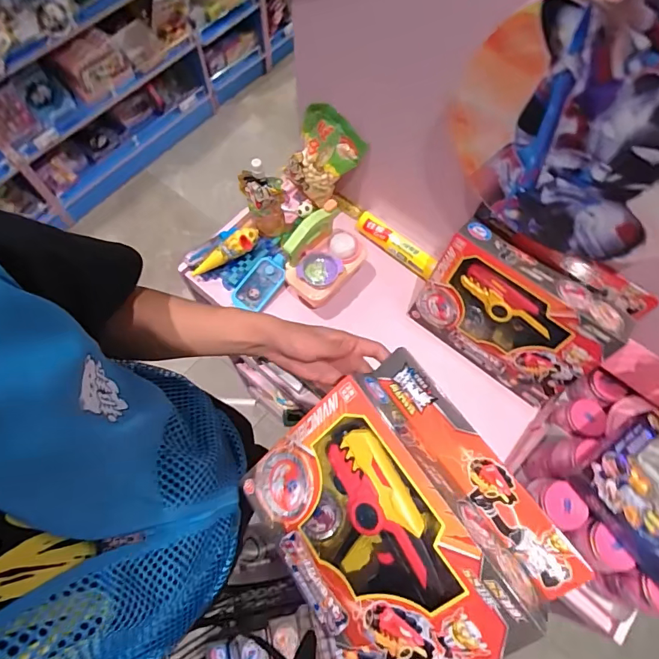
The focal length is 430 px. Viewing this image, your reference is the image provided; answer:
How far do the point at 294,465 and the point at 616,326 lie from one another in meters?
0.47

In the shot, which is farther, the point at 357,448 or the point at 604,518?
the point at 604,518

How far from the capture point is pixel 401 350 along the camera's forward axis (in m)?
0.48

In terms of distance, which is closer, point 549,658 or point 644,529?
point 644,529

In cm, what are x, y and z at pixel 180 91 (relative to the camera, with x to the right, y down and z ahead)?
(-69.9, -112.0, 203.9)

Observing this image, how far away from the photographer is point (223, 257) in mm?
787

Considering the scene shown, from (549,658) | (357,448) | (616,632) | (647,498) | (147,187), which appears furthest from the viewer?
(147,187)

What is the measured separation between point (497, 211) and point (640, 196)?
16.9 centimetres

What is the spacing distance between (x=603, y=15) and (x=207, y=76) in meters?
2.11

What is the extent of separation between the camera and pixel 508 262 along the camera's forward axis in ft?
2.02

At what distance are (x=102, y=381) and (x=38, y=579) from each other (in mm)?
138

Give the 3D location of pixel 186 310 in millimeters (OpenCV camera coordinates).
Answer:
(-172, -23, 520)

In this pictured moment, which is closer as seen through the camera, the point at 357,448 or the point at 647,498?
the point at 357,448

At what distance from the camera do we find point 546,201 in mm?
522

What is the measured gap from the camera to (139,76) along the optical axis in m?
1.75

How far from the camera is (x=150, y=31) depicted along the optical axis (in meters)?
1.80

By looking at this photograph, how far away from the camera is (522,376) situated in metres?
0.71

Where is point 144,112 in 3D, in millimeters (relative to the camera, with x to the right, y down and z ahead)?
(-853, -997, 1996)

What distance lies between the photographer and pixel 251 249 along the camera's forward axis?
808mm

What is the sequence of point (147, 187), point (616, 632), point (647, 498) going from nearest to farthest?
point (647, 498) → point (616, 632) → point (147, 187)

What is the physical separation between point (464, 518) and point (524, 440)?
0.37 meters

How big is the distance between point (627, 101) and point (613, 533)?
1.587 ft

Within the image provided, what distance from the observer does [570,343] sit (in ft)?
2.04
